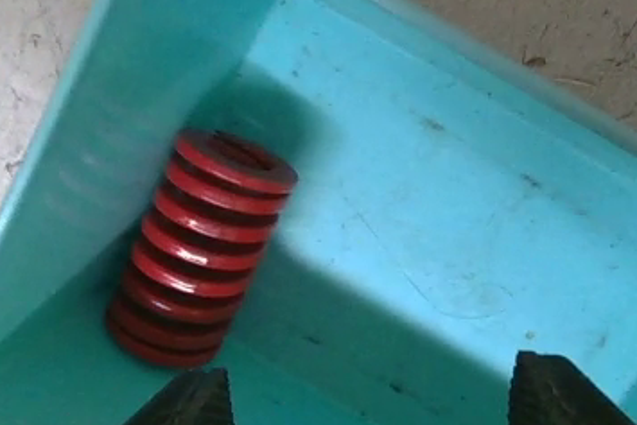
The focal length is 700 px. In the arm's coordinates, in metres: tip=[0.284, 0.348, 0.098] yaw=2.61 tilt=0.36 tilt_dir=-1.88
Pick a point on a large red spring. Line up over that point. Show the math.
Large red spring: at (223, 192)
Where the gripper would land: (389, 244)
Error right in the image ≈ -0.035 m
Error up in the image ≈ 0.018 m
Image right, in the arm's axes = (cos(yaw), sin(yaw)) = (cos(2.61), sin(2.61)) = (-0.862, 0.507)
Image up, in the arm's axes = (-sin(yaw), cos(yaw)) = (-0.507, -0.862)
Move = error right × image right + error up × image up = -0.035 × (-0.862, 0.507) + 0.018 × (-0.507, -0.862) = (0.021, -0.033) m
Goal = tip + move = (0.284, 0.348) + (0.021, -0.033) = (0.305, 0.315) m
Distance to move = √(0.021² + (-0.033)²) = 0.039 m
Lined up already (within 0.02 m)? 0.039 ≥ 0.02, so no
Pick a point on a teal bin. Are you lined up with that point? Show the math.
Teal bin: at (474, 219)
Where the gripper would land: (389, 244)
Error right in the image ≈ 0.021 m
Error up in the image ≈ 0.007 m
Image right, in the arm's axes = (cos(yaw), sin(yaw)) = (cos(2.61), sin(2.61)) = (-0.862, 0.507)
Image up, in the arm's axes = (-sin(yaw), cos(yaw)) = (-0.507, -0.862)
Move = error right × image right + error up × image up = 0.021 × (-0.862, 0.507) + 0.007 × (-0.507, -0.862) = (-0.022, 0.005) m
Goal = tip + move = (0.284, 0.348) + (-0.022, 0.005) = (0.262, 0.353) m
Distance to move = √((-0.022)² + 0.005²) = 0.023 m
Lined up (within 0.02 m)? 0.023 ≥ 0.02, so no
